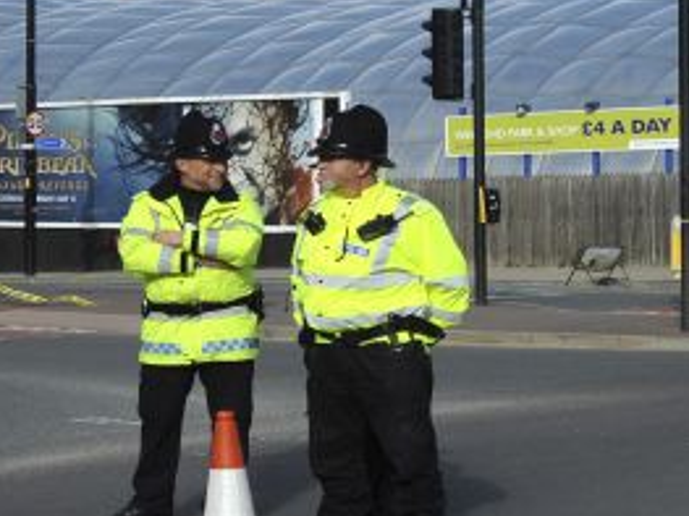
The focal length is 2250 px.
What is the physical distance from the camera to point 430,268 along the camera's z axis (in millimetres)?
8916

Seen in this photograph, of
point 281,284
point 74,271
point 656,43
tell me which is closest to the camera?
point 281,284

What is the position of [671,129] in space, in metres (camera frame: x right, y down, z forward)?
(7.90, -3.12, 55.62)

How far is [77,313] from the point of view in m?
30.2

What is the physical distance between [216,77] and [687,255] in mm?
46717

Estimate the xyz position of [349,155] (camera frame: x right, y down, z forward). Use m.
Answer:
(0.02, -0.41, 9.00)

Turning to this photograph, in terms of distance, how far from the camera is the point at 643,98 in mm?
60885

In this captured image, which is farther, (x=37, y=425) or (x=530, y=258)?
(x=530, y=258)

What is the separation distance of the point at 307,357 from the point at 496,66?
2218 inches

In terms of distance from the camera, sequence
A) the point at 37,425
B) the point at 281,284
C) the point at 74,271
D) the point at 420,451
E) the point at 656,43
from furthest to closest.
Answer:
the point at 656,43
the point at 74,271
the point at 281,284
the point at 37,425
the point at 420,451

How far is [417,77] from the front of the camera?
216ft

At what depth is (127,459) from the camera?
13.6m

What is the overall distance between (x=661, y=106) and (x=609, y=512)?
4964 cm

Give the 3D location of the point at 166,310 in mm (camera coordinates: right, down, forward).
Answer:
(-791, 234, 9989)

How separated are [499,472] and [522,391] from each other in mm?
5955

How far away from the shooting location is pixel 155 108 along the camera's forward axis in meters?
46.8

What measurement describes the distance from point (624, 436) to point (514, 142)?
45381 millimetres

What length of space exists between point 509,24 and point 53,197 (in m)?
24.7

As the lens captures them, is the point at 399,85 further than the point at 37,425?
Yes

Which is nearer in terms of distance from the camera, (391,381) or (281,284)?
(391,381)

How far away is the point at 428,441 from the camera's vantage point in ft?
29.3

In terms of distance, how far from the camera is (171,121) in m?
46.9

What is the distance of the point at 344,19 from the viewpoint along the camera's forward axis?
7531 cm
